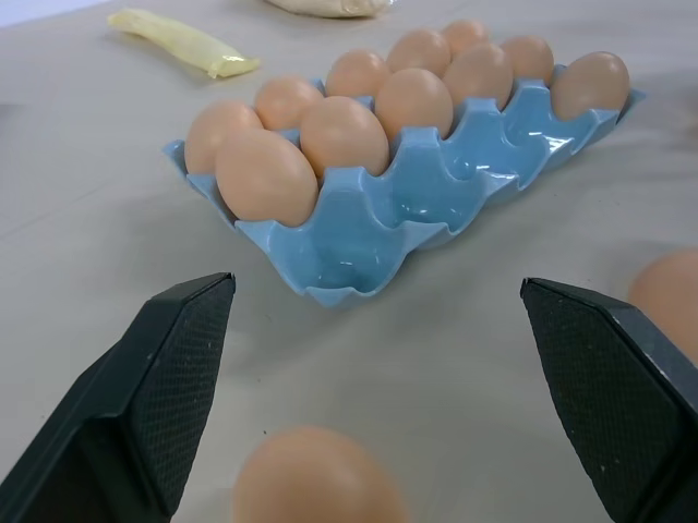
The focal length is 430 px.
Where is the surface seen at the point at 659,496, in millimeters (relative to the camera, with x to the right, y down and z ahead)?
(44, 33, 60)

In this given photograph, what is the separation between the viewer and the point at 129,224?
0.726ft

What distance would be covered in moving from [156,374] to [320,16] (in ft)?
1.69

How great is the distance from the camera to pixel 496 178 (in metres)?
0.19

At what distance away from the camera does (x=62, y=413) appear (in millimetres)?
57

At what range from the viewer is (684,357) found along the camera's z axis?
0.211 feet

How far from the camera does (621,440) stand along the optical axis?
0.07 metres

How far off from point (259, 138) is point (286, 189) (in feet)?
0.09

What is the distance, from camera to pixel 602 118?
22.4cm

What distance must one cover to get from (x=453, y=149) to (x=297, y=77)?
0.09 metres

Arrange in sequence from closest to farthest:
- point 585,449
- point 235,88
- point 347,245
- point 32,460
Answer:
point 32,460, point 585,449, point 347,245, point 235,88

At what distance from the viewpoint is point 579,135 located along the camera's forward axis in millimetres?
226

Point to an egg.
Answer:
(315, 479)

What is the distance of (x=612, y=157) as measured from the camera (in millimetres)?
244

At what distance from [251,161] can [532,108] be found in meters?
0.17

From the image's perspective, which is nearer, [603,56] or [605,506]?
[605,506]

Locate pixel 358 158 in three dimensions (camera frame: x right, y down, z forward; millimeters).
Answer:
(4, -46, 188)

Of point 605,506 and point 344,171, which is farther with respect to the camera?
point 344,171
